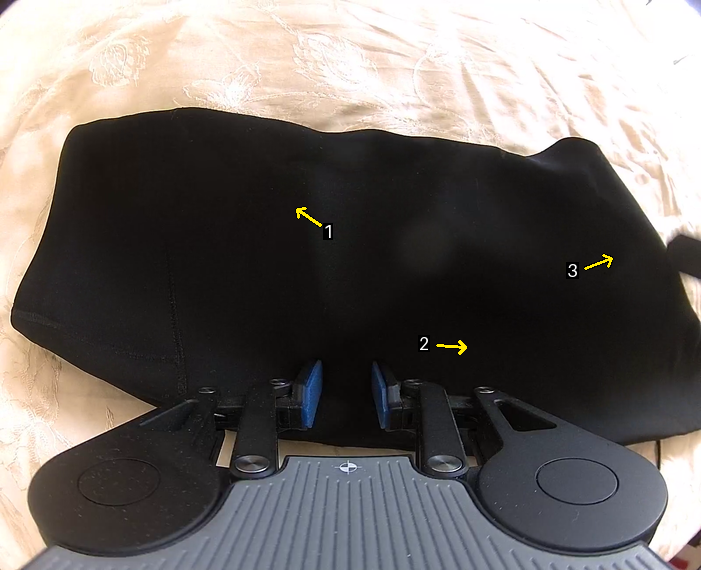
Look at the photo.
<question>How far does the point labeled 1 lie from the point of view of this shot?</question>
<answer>About 12.9 cm.</answer>
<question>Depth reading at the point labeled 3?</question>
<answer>About 13.2 cm.</answer>
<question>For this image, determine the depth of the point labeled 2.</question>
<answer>About 13.7 cm.</answer>
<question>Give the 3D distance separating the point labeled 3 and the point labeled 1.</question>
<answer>About 16.3 cm.</answer>
